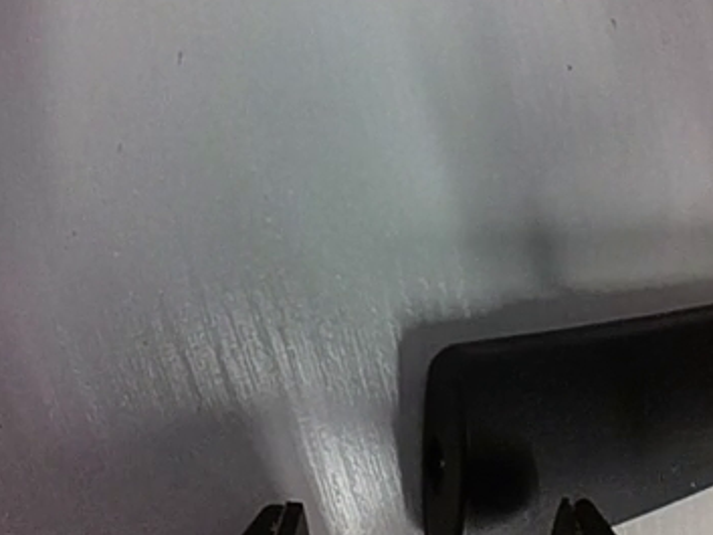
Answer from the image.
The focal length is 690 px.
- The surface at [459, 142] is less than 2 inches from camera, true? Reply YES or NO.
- NO.
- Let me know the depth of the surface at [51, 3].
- 3.4 inches.
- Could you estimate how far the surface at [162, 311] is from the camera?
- 3.7 inches.
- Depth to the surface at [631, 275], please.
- 4.9 inches.
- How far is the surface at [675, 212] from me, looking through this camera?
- 5.1 inches.
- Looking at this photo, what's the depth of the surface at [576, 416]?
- 4.1 inches.
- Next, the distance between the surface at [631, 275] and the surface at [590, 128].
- 1.2 inches.
